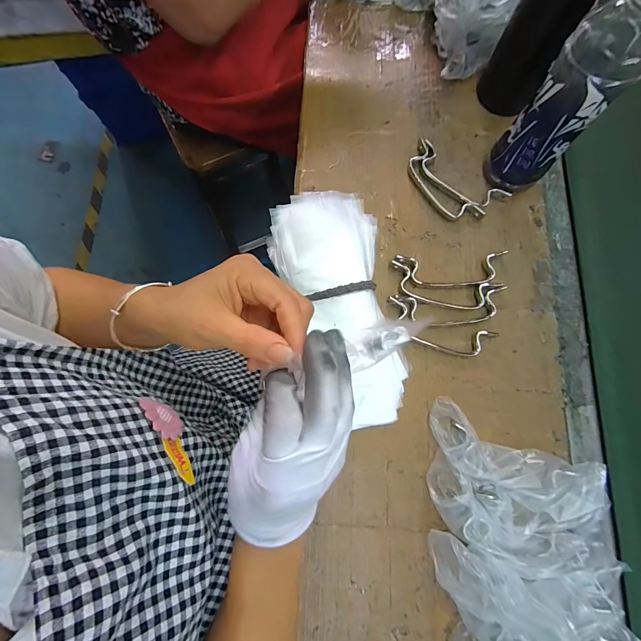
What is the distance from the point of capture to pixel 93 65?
1052mm

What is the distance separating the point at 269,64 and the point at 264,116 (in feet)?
0.240

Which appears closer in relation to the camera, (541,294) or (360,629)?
(360,629)

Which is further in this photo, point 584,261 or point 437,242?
point 584,261

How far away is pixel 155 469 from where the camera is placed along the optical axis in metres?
0.208

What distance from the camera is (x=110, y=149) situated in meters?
1.292

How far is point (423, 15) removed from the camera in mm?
489

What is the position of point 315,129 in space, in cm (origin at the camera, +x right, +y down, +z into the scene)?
(-0.7, -26.1, 45.2)

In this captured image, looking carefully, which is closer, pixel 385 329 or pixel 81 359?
pixel 81 359

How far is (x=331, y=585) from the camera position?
12.94 inches

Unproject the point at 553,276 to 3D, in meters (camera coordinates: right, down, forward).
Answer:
(0.281, -0.053, 0.398)

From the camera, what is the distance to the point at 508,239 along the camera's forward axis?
0.412m

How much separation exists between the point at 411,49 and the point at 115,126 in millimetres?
1217

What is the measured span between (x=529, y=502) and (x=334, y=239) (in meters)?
0.344

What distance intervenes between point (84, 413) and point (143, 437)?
40mm

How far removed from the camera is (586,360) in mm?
377

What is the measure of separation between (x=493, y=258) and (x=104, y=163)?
152.0 cm

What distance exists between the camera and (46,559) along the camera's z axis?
16.1cm

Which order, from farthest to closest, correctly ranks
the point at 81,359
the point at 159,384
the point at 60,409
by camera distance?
the point at 159,384, the point at 81,359, the point at 60,409

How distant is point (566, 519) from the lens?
32.7cm

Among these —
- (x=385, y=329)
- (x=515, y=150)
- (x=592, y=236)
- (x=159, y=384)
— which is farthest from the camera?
(x=592, y=236)

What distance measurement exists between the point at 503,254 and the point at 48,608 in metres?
0.473

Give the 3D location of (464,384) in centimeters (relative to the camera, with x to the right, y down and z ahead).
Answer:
(16.4, 7.3, 37.6)
